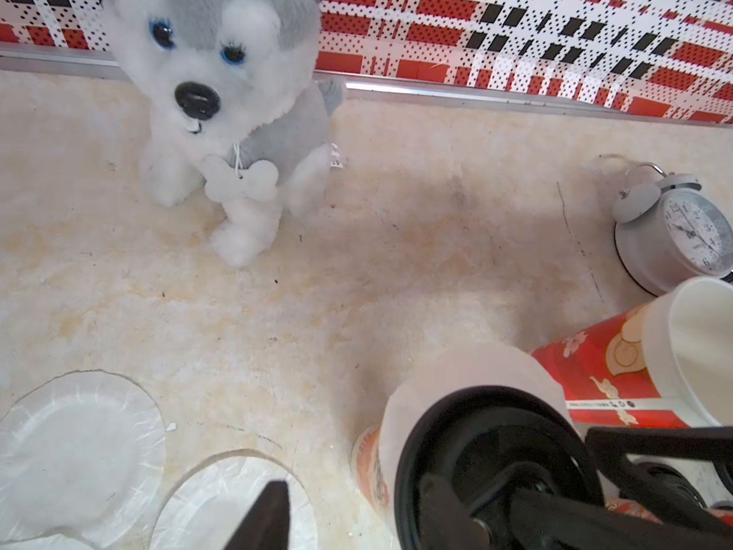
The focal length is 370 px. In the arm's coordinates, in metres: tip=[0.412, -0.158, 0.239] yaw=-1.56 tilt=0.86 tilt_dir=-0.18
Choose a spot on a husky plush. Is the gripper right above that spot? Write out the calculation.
Husky plush: at (219, 74)
Where the gripper would land: (293, 460)
Error right in the image ≈ -0.059 m
Error up in the image ≈ 0.180 m
Image right, in the arm's axes = (cos(yaw), sin(yaw)) = (cos(-1.56), sin(-1.56)) = (0.011, -1.000)
Image up, in the arm's axes = (-sin(yaw), cos(yaw)) = (1.000, 0.011)
Move = error right * image right + error up * image up = -0.059 * (0.011, -1.000) + 0.180 * (1.000, 0.011) = (0.179, 0.061) m
Target = tip + move = (0.412, -0.158) + (0.179, 0.061) = (0.591, -0.097) m
Length of the move = sqrt(0.179^2 + 0.061^2) = 0.189 m
Lined up (within 0.02 m)? 0.189 >= 0.02, so no
